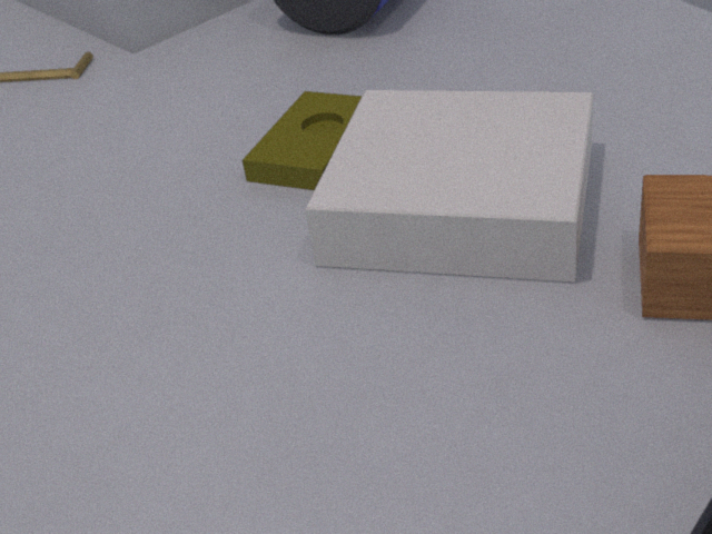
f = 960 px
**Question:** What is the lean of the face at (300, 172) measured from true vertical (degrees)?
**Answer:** about 1°

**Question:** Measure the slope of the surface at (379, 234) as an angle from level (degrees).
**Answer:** about 90°

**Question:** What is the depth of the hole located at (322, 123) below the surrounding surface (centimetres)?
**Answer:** about 0.4 cm

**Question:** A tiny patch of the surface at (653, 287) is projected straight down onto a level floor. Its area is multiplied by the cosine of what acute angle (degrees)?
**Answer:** about 90°

